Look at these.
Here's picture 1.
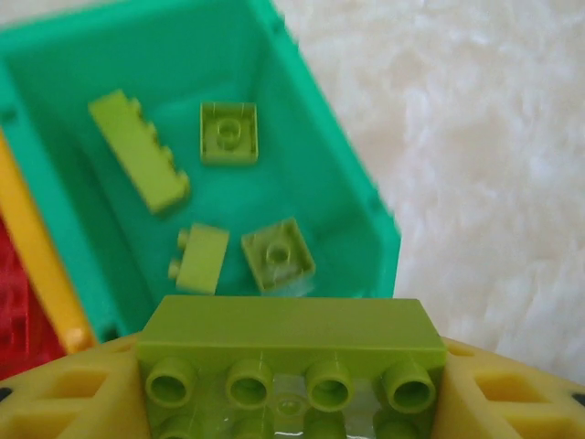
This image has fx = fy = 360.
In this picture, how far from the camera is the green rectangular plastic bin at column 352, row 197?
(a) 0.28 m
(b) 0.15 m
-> b
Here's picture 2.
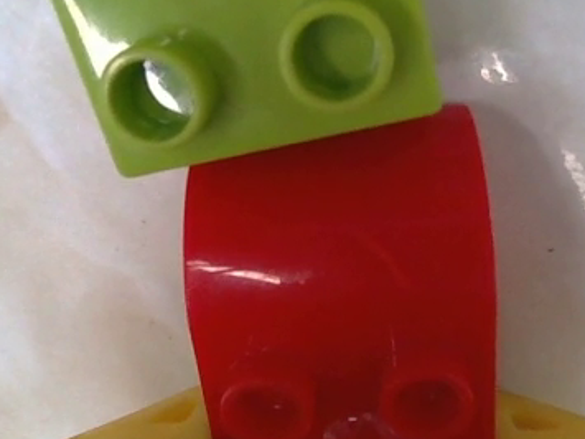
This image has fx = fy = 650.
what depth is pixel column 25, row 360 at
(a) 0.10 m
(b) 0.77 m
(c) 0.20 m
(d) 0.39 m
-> a
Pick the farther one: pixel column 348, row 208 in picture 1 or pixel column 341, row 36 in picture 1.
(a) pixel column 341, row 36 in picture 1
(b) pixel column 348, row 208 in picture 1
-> a
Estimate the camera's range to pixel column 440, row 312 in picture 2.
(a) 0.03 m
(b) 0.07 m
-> b
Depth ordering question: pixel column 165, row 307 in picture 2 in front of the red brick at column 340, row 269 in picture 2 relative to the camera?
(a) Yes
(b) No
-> b
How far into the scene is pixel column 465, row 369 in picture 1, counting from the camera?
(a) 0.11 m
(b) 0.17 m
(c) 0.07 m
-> c
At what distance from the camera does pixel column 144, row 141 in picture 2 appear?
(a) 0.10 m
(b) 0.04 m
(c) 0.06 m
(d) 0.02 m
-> c
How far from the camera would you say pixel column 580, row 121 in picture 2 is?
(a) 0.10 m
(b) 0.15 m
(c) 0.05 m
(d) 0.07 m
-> d
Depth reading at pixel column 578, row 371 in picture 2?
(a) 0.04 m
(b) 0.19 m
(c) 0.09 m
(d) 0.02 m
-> c
